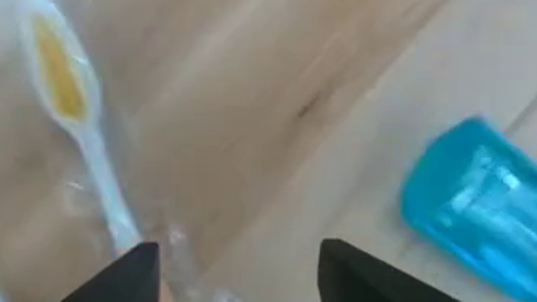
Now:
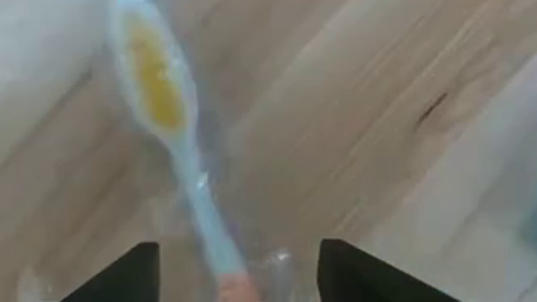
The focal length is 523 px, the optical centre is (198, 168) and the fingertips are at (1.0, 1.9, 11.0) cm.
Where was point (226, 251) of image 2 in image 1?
[126, 229]
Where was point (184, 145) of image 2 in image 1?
[88, 134]
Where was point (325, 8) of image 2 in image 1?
[214, 19]
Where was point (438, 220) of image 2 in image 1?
[316, 203]
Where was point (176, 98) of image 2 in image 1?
[80, 93]
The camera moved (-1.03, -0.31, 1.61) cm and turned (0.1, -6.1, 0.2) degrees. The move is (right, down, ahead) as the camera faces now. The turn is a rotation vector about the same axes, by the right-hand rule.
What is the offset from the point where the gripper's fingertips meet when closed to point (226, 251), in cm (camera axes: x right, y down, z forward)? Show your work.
Same point in image 1: (126, 229)
Lens distortion: small
Without the rotation = (126, 229) rotated by (-0.1, 6.1, -0.2) degrees = (182, 230)
Parallax in x = 182 − 226 = -44 px
Pixels from centre = 182 − 198 = -16 px
Depth = (focal length × move right − pixels from centre × move ahead) / parallax = (523 × (-1.03) − (-16) × 1.61) / (-44) = (-538.69 − (-25.76)) / (-44) = -512.93 / (-44) = 11.7 cm
Right of the camera = (x − centre x) × depth / focal length = (226 − 198) × 11.7 / 523 = 0.6 cm
Down from the camera = (y − centre y) × depth / focal length = (251 − 168) × 11.7 / 523 = 1.9 cm
From the fingertips = (right, down, depth) − fingertips = (0.6, 1.9, 11.7) − (1.0, 1.9, 11.0) = (-0.4, 0.0, 0.7) cm
Is that point where the fingertips would close? maybe
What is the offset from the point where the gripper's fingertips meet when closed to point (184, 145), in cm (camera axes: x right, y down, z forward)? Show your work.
Same point in image 1: (88, 134)
Lens distortion: small
Without the rotation = (88, 134) rotated by (-0.1, 6.1, -0.2) degrees = (145, 136)
Parallax in x = 145 − 184 = -39 px
Pixels from centre = 145 − 198 = -53 px
Depth = (focal length × move right − pixels from centre × move ahead) / parallax = (523 × (-1.03) − (-53) × 1.61) / (-39) = (-538.69 − (-85.33)) / (-39) = -453.36 / (-39) = 11.6 cm
Right of the camera = (x − centre x) × depth / focal length = (184 − 198) × 11.6 / 523 = -0.3 cm
Down from the camera = (y − centre y) × depth / focal length = (145 − 168) × 11.6 / 523 = -0.5 cm
From the fingertips = (right, down, depth) − fingertips = (-0.3, -0.5, 11.6) − (1.0, 1.9, 11.0) = (-1.3, -2.4, 0.6) cm
Is that point where the fingertips would close? no
